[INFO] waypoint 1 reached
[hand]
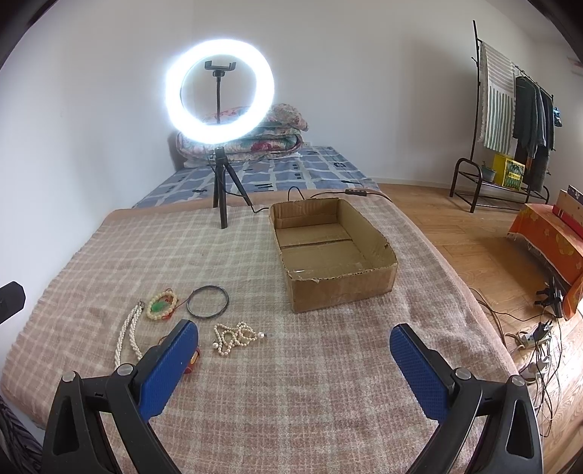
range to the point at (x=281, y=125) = 1146 millimeters.
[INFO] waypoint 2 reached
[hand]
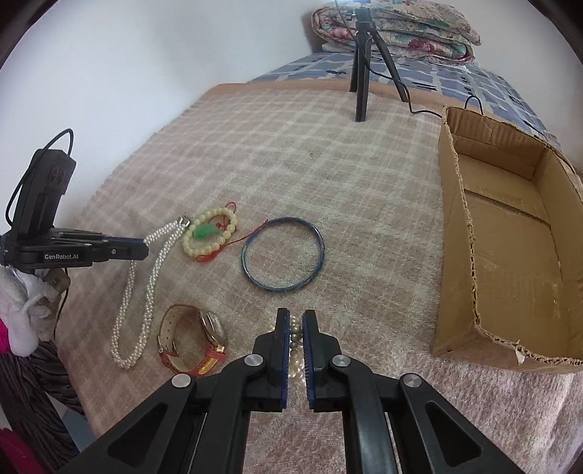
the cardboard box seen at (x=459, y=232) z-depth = 113 millimeters.
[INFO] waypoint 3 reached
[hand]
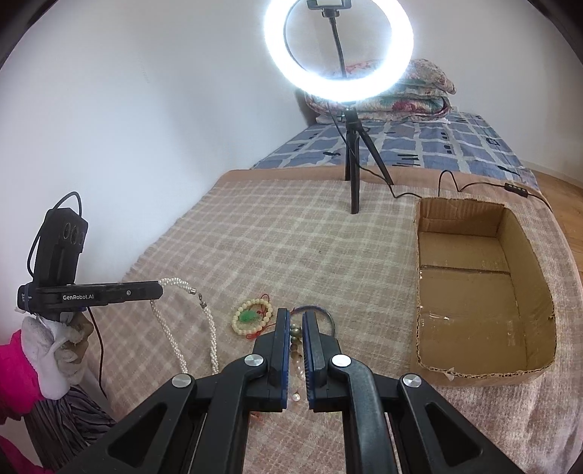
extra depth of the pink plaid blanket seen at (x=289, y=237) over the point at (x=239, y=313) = 107 millimeters.
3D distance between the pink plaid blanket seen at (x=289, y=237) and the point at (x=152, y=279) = 323 millimeters.
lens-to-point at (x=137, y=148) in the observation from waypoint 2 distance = 468 millimeters.
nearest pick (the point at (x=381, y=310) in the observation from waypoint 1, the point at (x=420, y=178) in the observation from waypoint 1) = The point at (x=381, y=310) in the observation from waypoint 1.
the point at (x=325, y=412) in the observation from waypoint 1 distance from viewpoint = 196 millimeters.
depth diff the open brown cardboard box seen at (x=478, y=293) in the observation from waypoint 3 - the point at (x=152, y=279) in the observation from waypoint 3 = -225 millimeters.
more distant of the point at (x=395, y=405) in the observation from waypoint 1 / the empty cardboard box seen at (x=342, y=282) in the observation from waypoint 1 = The empty cardboard box seen at (x=342, y=282) in the observation from waypoint 1.
